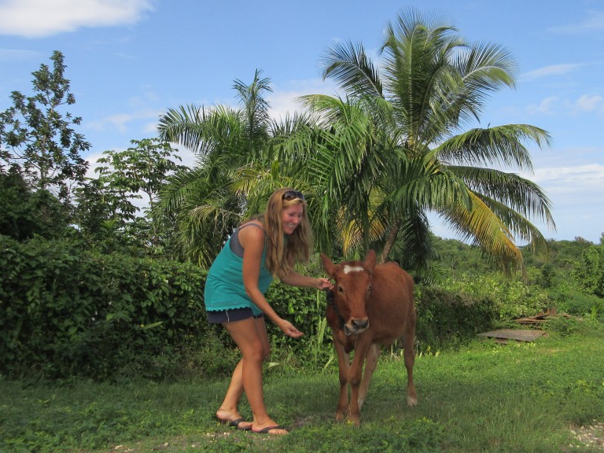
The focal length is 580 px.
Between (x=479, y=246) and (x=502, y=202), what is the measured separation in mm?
1440

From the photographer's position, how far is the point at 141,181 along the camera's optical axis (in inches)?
652

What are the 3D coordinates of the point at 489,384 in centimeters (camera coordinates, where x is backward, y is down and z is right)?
(-736, 200, 238)

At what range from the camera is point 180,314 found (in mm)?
8014

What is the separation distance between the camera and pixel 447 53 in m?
14.8

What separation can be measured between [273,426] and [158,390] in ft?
7.59

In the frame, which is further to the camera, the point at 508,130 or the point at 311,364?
the point at 508,130

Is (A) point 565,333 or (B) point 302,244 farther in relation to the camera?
(A) point 565,333

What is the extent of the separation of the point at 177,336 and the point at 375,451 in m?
4.57

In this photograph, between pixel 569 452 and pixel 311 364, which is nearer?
pixel 569 452

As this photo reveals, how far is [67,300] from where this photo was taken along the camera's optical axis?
663 centimetres

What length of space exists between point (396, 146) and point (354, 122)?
2344 millimetres

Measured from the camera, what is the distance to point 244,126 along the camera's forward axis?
1770 cm

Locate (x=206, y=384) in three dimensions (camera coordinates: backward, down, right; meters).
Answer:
(-7.29, 1.97, -1.19)

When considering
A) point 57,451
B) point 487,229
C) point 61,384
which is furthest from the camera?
point 487,229

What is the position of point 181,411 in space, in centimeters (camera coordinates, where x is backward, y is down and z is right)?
(-536, 169, -110)

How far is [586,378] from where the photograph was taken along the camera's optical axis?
747 centimetres

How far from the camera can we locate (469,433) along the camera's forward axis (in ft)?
15.3

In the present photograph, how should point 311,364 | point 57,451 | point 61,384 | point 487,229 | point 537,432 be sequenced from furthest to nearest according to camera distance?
point 487,229
point 311,364
point 61,384
point 537,432
point 57,451

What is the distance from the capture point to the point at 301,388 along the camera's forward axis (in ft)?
23.4

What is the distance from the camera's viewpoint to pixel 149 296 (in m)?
7.46

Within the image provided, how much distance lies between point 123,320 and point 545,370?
587cm

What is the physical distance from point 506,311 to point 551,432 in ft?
42.4
